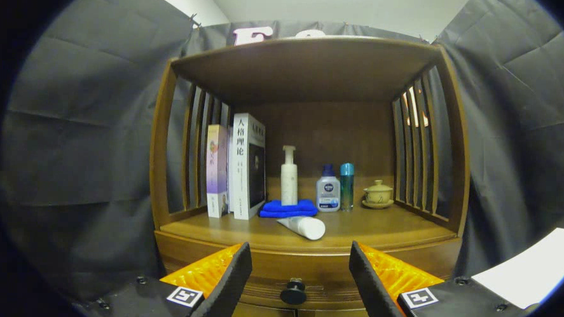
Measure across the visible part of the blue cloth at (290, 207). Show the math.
Physical size ≈ 12.8 cm
Endpoints: (261, 209), (315, 207)
Size in the image = √((315 − 261)² + (209 − 207)²) = 54 px
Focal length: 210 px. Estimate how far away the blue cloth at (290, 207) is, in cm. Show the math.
Distance = focal length × physical size ÷ size in the image = 210 × 12.8 ÷ 54 = 49.8 cm
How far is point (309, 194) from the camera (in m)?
0.642
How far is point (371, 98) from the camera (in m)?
0.612
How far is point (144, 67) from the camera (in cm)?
74.3
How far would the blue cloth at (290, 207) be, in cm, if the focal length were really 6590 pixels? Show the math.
Distance = focal length × physical size ÷ size in the image = 6590 × 12.8 ÷ 54 = 1562.1 cm
